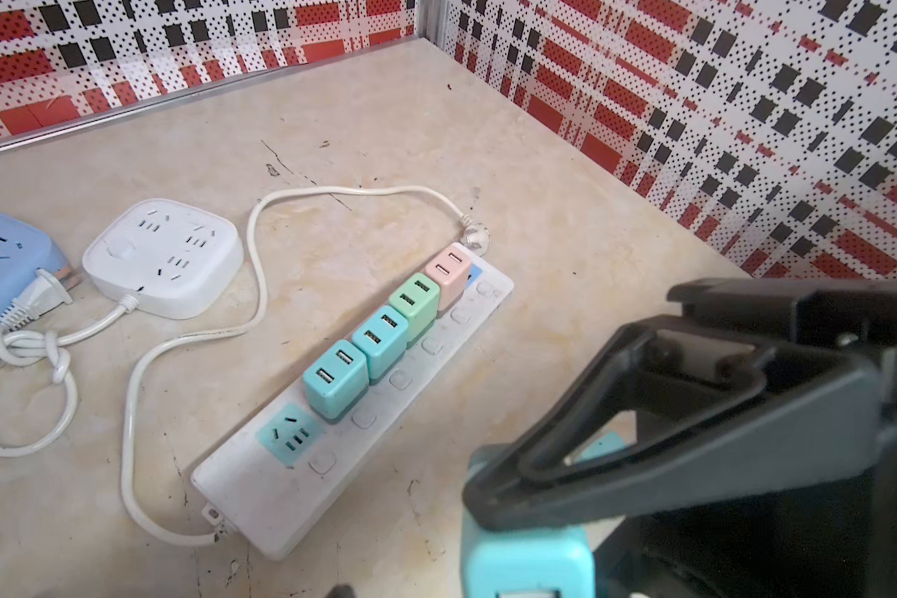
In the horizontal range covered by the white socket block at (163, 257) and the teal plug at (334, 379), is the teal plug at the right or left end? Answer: Right.
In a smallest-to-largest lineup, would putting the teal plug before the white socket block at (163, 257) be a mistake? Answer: No.
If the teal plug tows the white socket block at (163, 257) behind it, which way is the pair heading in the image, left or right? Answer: Right.
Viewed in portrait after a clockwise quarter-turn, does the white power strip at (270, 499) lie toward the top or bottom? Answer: Top.
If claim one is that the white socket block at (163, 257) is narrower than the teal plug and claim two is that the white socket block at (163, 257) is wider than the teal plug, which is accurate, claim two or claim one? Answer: Claim two.
